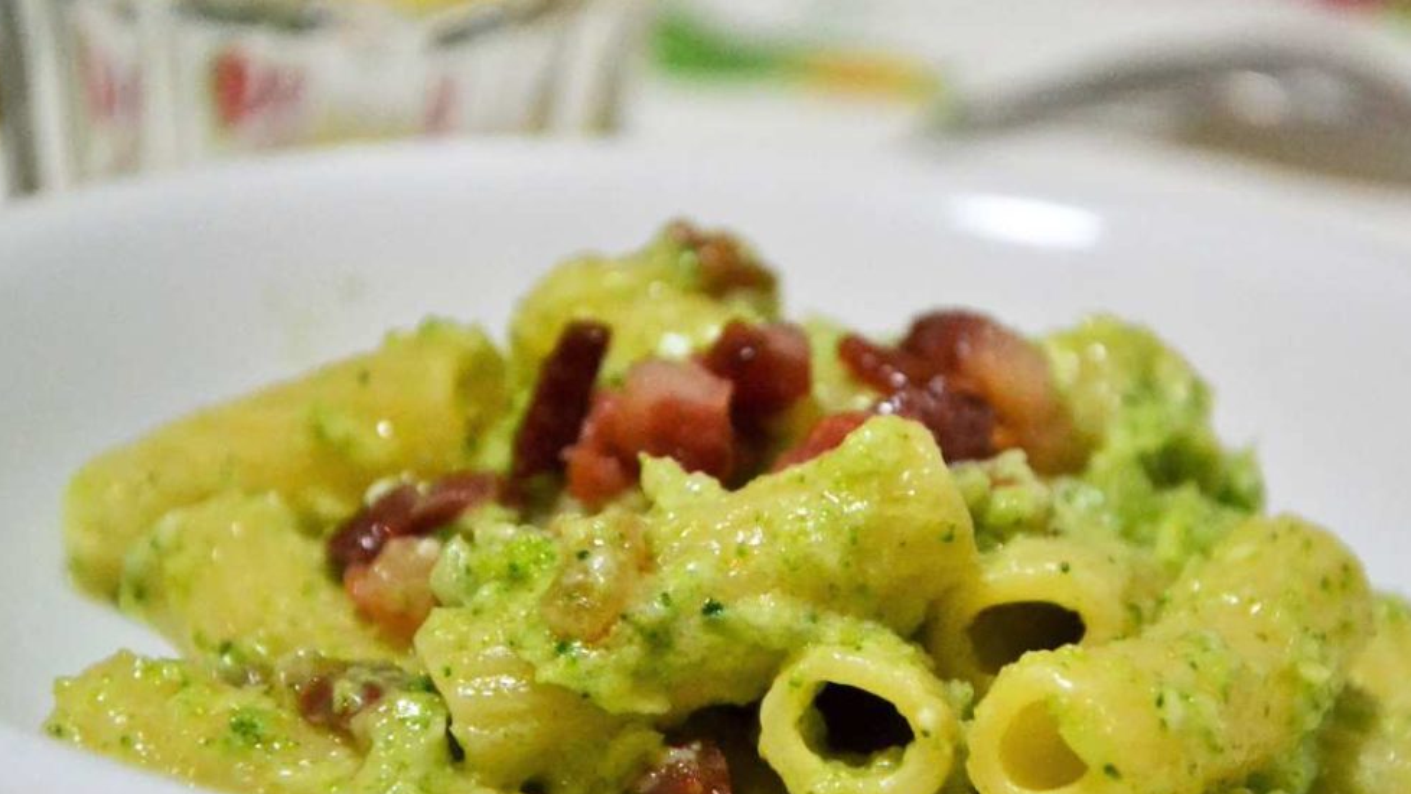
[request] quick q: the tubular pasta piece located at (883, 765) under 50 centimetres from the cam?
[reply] Yes.
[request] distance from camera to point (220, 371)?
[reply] 27.4 centimetres.
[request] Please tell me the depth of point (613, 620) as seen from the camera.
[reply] 20.4 centimetres.
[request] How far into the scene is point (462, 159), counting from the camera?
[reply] 30.4 centimetres.
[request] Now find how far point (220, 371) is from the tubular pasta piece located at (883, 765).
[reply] 9.9 centimetres.
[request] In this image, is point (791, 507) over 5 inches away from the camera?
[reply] Yes.
